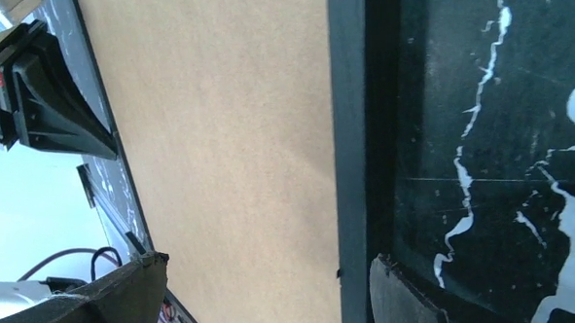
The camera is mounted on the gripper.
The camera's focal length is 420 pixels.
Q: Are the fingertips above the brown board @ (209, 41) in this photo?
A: no
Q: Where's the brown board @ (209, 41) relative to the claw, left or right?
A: left
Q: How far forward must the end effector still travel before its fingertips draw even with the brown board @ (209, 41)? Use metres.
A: 0.110
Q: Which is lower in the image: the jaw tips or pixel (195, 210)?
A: the jaw tips
